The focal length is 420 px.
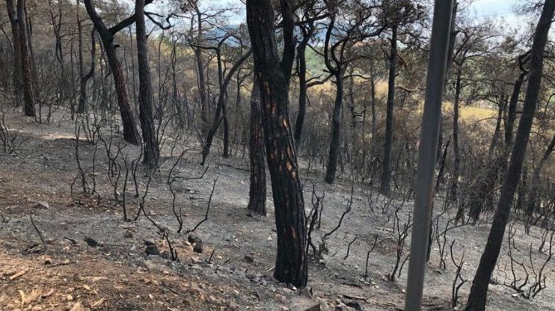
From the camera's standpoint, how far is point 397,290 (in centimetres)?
553

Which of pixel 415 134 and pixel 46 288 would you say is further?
pixel 415 134

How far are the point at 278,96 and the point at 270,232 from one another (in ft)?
10.3

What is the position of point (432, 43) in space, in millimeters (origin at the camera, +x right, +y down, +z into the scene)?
(674, -485, 1842)

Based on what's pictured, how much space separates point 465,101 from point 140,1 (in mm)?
15710

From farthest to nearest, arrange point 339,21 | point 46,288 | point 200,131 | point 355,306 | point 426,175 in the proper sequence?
1. point 200,131
2. point 339,21
3. point 355,306
4. point 46,288
5. point 426,175

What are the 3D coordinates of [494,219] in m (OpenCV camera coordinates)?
(2.53, 0.75, 4.94)

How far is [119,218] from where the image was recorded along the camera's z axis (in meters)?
5.15

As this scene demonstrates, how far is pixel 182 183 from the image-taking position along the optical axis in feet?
27.9

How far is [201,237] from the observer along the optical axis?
5.61 meters

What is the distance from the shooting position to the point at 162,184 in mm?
7984

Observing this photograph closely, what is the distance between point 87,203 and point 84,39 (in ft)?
77.2

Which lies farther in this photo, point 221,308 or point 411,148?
point 411,148

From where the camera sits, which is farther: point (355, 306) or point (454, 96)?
point (454, 96)

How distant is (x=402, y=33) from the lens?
14.3 metres

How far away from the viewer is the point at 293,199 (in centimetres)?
411

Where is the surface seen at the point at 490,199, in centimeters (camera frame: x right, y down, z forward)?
(685, 141, 1364)

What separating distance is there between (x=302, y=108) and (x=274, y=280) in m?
10.2

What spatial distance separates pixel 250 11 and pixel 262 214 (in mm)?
4274

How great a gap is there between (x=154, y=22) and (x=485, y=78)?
42.9 feet

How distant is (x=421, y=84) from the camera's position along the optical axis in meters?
19.4

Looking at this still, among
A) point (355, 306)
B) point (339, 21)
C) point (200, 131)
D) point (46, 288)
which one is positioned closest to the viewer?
point (46, 288)

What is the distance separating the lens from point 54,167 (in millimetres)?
7272
